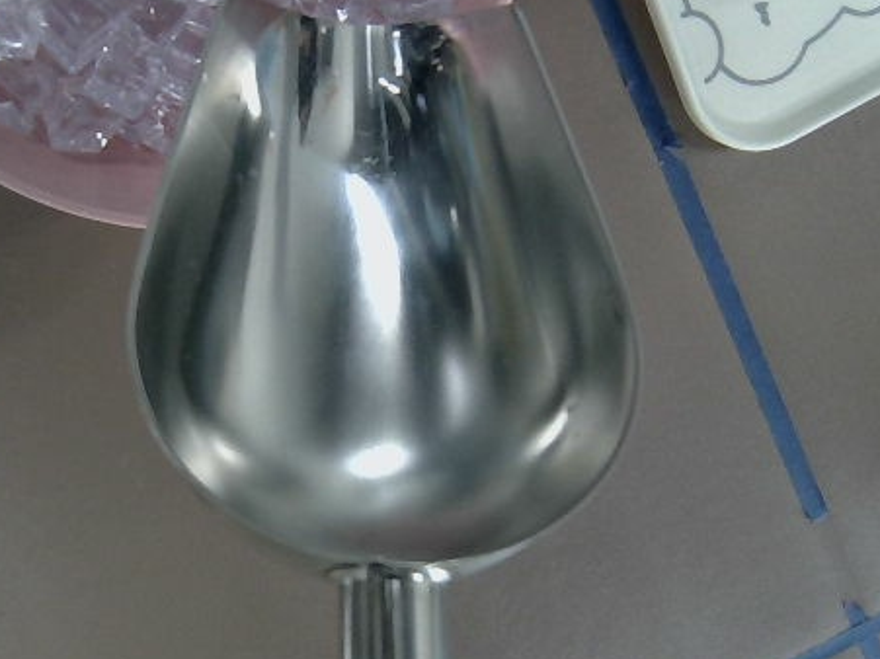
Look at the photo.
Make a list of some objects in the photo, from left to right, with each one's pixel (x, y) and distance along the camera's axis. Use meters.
1. clear plastic ice cube: [75, 123], 0.284 m
2. clear plastic ice cube: [123, 78], 0.284 m

